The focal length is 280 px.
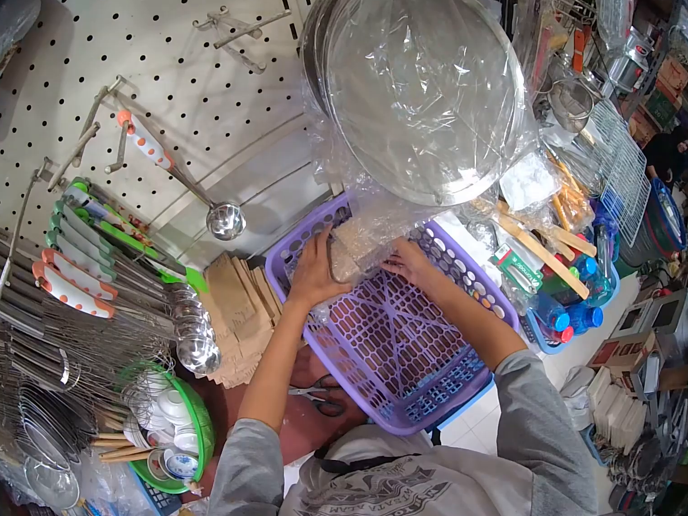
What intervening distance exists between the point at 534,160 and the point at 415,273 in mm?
477

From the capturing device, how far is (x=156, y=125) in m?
0.225

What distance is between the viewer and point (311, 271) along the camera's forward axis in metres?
0.507

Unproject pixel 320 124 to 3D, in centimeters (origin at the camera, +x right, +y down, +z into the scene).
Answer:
(-2.6, -14.1, 27.1)

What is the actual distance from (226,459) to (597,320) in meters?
0.821

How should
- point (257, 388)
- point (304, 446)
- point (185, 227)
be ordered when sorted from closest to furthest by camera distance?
point (257, 388), point (185, 227), point (304, 446)

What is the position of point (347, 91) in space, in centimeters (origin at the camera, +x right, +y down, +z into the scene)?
(0.3, -16.2, 23.5)

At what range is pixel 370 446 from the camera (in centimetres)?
42.1

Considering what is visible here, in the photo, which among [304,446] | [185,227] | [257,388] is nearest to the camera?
[257,388]

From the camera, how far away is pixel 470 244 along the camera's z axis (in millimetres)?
594

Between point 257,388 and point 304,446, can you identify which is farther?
point 304,446

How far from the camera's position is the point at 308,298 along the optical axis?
0.474 m

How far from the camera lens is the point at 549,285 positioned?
695mm

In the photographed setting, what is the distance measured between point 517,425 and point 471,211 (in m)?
0.492

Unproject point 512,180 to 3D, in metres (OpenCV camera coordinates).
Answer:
(0.403, -0.185, 0.562)

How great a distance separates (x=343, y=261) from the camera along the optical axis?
22.31 inches

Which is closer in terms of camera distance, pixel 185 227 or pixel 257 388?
pixel 257 388

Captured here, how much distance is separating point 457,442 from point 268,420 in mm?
1185

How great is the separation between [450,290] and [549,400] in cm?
24.9

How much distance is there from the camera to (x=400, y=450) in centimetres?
38.9

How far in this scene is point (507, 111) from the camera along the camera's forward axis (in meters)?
0.294

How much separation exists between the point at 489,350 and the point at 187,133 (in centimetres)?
51.0
